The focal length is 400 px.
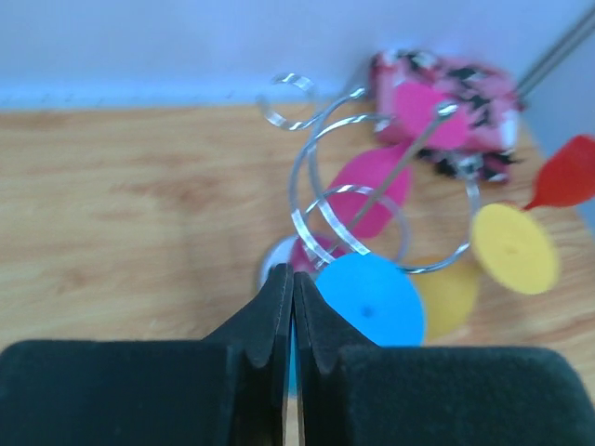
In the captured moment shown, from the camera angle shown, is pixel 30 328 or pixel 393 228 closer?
pixel 30 328

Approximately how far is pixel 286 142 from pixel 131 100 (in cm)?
22.9

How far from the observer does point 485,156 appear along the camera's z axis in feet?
2.242

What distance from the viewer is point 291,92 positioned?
66.5 cm

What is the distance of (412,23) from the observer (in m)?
0.625

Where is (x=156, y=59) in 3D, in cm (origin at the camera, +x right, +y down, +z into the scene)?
(-19.1, -22.1, 54.1)

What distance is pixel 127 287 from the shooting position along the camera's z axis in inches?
17.39

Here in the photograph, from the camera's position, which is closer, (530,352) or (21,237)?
(530,352)

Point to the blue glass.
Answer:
(371, 297)

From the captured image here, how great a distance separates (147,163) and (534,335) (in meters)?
0.585

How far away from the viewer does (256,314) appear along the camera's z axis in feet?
0.317

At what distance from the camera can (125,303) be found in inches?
17.04

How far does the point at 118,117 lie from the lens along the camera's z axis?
1.780 feet

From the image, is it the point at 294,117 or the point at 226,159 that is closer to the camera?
the point at 226,159

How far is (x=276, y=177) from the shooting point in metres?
0.570

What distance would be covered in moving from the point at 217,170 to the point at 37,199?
0.216 metres

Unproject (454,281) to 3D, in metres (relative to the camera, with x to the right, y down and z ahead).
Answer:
(0.140, 0.052, 0.360)

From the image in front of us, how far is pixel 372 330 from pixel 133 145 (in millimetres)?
423

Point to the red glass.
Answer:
[575,172]
